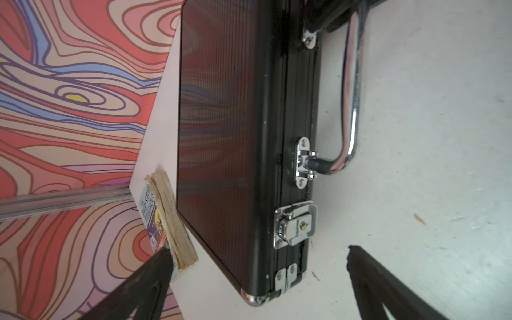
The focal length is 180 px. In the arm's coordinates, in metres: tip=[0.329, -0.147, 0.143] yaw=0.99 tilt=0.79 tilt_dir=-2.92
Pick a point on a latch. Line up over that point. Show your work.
Latch: pixel (296, 217)
Spot straight below the gripper: (286, 237)
Offset right in the picture ≈ 0.005 m
Offset up in the picture ≈ 0.013 m
Picture right, in the arm's axes = (cos(yaw), sin(yaw)) = (cos(0.99), sin(0.99)) = (0.549, 0.836)
Picture up, in the arm's axes = (-sin(yaw), cos(yaw)) = (-0.836, 0.549)
Move = offset right · picture right + offset up · picture up = 0.005 · (0.549, 0.836) + 0.013 · (-0.836, 0.549) = (-0.008, 0.011) m
New position = tip + move = (0.329, -0.147) + (-0.008, 0.011) = (0.321, -0.136) m
Distance to move = √((-0.008)² + 0.011²) = 0.014 m
Lined up already (within 0.02 m)? 0.014 < 0.02, so yes
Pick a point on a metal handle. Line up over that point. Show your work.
Metal handle: pixel (326, 167)
Spot straight below the gripper: (286, 237)
Offset right in the picture ≈ 0.027 m
Offset up in the picture ≈ 0.045 m
Picture right, in the arm's axes = (cos(yaw), sin(yaw)) = (cos(0.99), sin(0.99)) = (0.549, 0.836)
Picture up, in the arm's axes = (-sin(yaw), cos(yaw)) = (-0.836, 0.549)
Move = offset right · picture right + offset up · picture up = 0.027 · (0.549, 0.836) + 0.045 · (-0.836, 0.549) = (-0.023, 0.047) m
New position = tip + move = (0.329, -0.147) + (-0.023, 0.047) = (0.306, -0.100) m
Distance to move = √((-0.023)² + 0.047²) = 0.052 m
Lined up already (within 0.02 m)? 0.052 ≥ 0.02, so no
